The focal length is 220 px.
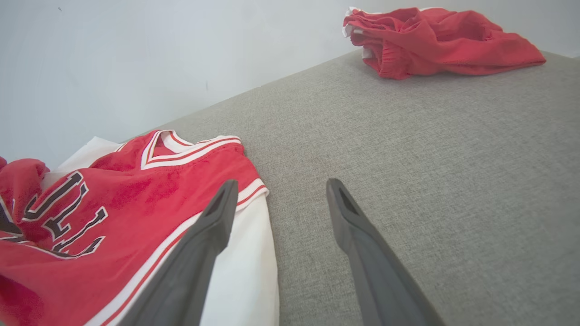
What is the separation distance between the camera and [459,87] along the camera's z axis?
20.7cm

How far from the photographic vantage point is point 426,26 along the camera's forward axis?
18.1 centimetres

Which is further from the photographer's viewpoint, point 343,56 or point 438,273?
point 343,56

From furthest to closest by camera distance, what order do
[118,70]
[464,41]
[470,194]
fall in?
[118,70] → [464,41] → [470,194]

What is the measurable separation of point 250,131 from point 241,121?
39 millimetres

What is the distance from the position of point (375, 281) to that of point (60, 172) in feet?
1.23

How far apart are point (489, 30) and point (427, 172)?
175mm

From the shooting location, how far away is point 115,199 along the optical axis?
0.675 ft

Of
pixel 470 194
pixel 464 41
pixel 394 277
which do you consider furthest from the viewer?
pixel 464 41

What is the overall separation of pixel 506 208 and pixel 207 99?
23.03 inches

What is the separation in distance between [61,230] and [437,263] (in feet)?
1.05

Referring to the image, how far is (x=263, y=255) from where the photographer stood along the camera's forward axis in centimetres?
13.5

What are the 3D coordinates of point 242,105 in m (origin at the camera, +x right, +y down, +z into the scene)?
(-0.073, -0.111, 0.330)

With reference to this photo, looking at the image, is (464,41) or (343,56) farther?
(343,56)

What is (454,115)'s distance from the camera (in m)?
0.18

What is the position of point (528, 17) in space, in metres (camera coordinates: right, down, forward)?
(0.609, -0.414, 0.519)

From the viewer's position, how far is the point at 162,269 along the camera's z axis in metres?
0.06

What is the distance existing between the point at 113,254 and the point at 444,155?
0.26 m

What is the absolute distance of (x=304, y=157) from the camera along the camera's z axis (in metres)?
0.20

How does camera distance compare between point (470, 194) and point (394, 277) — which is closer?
point (394, 277)

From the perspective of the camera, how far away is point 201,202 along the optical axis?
170 millimetres

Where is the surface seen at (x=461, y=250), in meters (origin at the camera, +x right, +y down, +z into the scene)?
(0.091, 0.038, 0.115)

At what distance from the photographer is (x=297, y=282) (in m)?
0.13
